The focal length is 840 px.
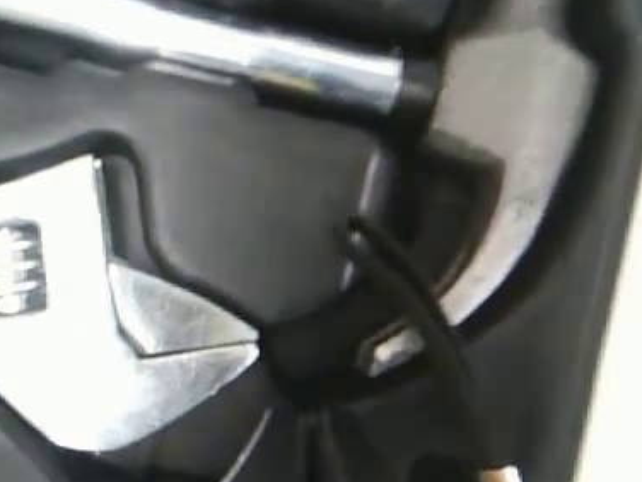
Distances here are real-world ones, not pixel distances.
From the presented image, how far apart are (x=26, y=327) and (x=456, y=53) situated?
8.1 centimetres

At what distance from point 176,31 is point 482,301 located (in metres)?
0.07

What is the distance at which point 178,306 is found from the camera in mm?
134

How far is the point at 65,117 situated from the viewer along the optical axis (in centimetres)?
13.5

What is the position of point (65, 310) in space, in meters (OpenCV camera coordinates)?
(-0.040, 0.011, 0.132)

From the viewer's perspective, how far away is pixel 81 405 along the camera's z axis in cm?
13.2

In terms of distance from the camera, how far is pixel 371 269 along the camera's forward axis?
0.14 meters

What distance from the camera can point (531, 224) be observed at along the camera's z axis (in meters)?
0.14

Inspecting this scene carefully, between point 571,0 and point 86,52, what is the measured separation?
0.258 ft

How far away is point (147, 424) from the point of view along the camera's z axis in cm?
13.3

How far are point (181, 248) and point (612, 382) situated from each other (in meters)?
0.09

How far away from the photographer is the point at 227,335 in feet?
0.44

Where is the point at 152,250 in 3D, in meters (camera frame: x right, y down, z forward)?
(-0.027, 0.002, 0.136)

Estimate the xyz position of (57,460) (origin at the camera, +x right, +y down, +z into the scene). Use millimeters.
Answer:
(-42, 35, 133)

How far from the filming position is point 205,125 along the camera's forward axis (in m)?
0.14

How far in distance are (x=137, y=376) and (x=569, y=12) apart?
91mm

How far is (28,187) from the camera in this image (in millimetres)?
132
